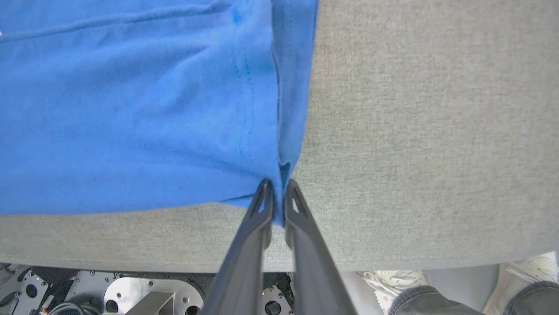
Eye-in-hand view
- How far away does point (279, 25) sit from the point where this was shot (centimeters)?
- 10.9 centimeters
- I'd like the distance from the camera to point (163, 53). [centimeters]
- 10.9 centimeters
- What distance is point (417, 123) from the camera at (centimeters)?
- 12.3 centimeters
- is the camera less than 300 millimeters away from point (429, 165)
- yes
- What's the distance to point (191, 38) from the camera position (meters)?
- 0.109 meters
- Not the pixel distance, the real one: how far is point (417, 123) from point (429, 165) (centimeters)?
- 2.6 centimeters
